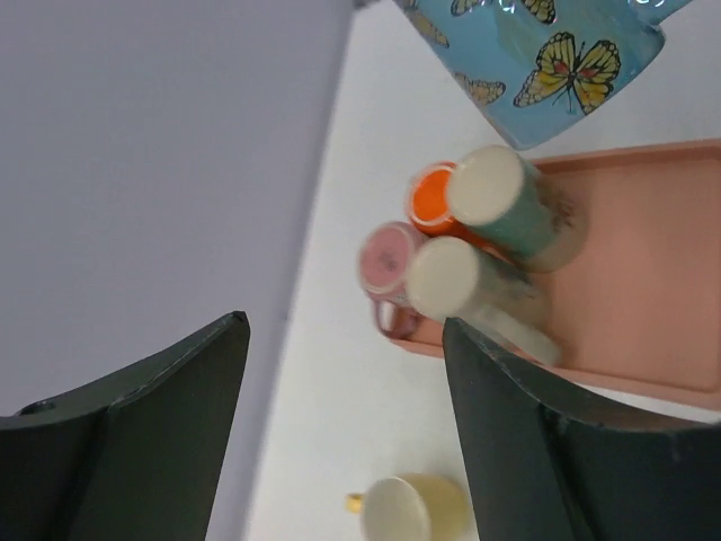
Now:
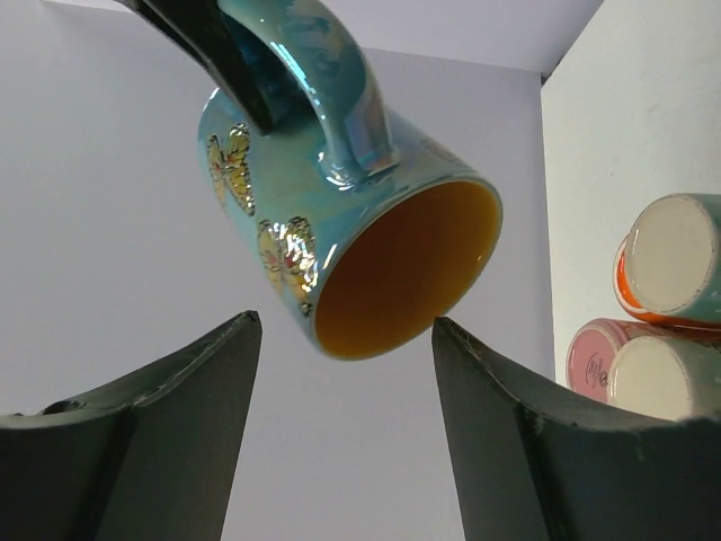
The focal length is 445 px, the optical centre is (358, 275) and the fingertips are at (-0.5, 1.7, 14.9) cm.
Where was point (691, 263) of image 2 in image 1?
[498, 193]
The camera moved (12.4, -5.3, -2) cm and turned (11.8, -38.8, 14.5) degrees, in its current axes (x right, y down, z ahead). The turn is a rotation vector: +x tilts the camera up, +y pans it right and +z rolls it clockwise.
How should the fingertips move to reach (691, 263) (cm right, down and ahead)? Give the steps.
Match in image 1: (498, 193)
Lens distortion: small
Corrected for the turn = (498, 193) rotated by (-11.8, 38.8, -14.5) degrees = (961, 159)
Shift in x = 961 − 691 = 270 px
Pixels from centre = 961 − 358 = 603 px
Depth = (focal length × move right − pixels from centre × move ahead) ÷ shift = (445 × 12.4 − 603 × (-2)) ÷ 270 = (5518 − (-1206)) ÷ 270 = 6724 ÷ 270 = 24.9 cm
Right of the camera ≈ 18.9 cm
Down from the camera ≈ -0.7 cm
From the fingertips = (right, down, depth) − fingertips = (18.9, -0.7, 24.9) − (-0.5, 1.7, 14.9) = (19.4, -2.4, 10.0) cm
Between the fingers? no
